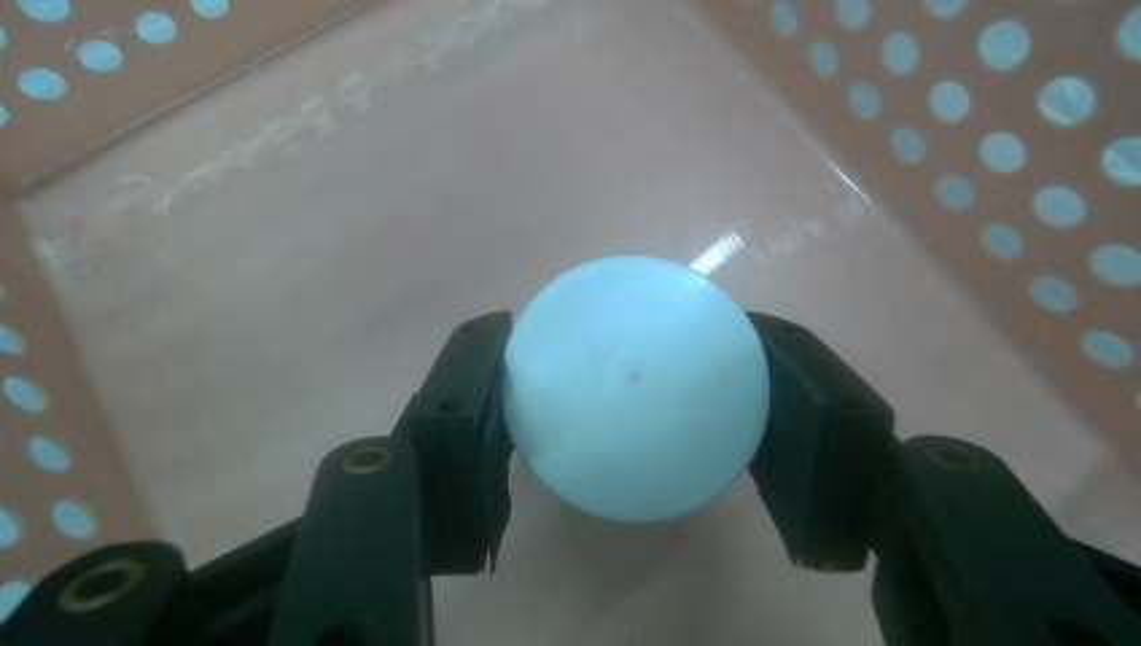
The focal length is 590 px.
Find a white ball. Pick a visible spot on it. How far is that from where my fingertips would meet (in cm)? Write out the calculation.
Where the fingertips would meet: at (620, 362), depth ≈ 11.4 cm
White ball: at (633, 391), depth ≈ 7.4 cm
Ahead = object depth - fingertip depth = 7.4 - 11.4 = -4.0 cm
Right of the fingertips ≈ -0.2 cm
Down from the fingertips ≈ 0.1 cm
Distance = √(ahead² + right² + down²) = √((-4.0)² + (-0.2)² + 0.1²) = 4.0 cm
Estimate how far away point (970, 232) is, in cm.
13.7
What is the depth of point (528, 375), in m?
0.077
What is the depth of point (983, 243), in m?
0.135
